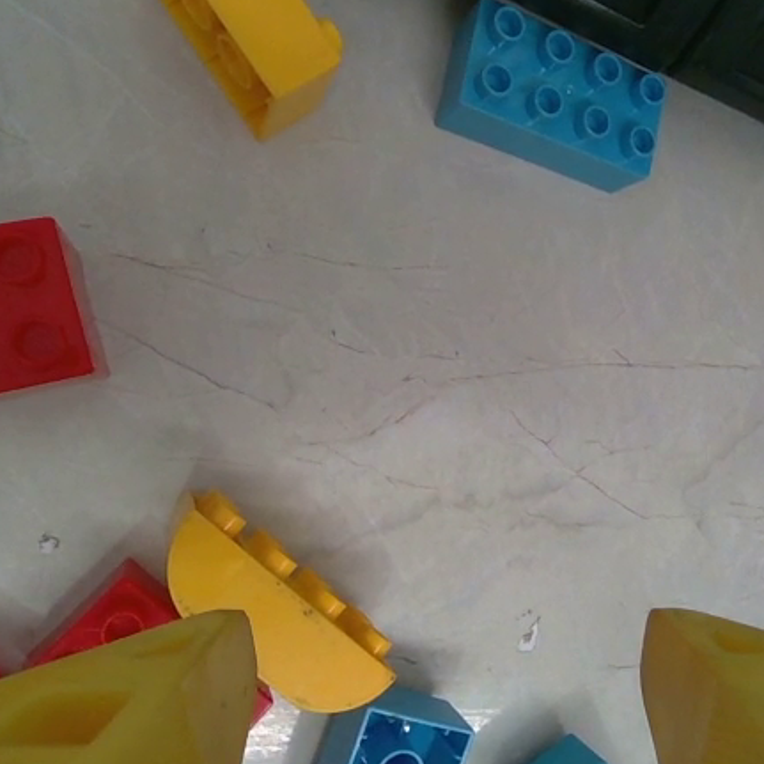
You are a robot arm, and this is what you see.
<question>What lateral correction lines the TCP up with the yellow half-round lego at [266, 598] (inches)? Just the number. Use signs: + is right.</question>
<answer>-1.6</answer>
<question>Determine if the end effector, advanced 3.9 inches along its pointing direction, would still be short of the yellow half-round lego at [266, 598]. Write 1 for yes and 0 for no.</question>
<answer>0</answer>
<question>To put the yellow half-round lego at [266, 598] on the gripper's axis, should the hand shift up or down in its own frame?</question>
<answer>down</answer>
